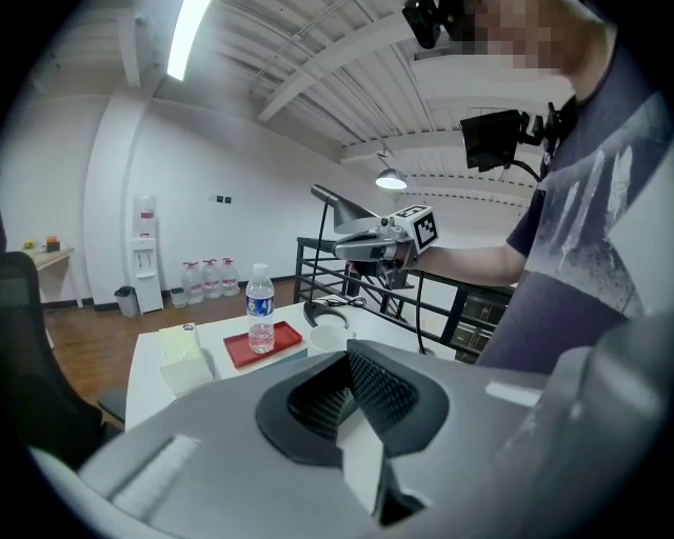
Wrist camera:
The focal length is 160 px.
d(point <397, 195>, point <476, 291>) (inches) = 181.4
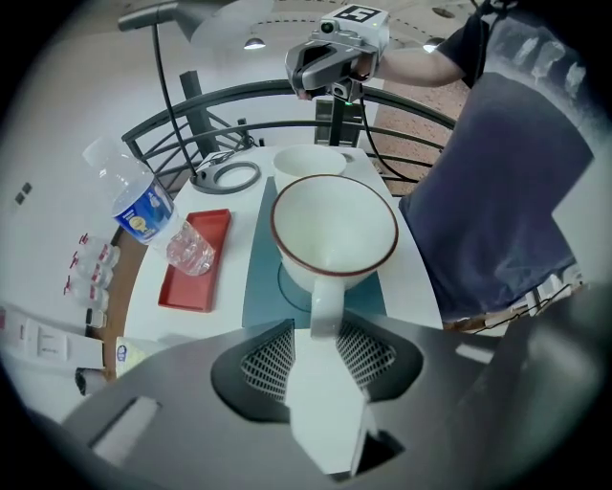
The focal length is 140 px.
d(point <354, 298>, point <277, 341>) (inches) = 3.6
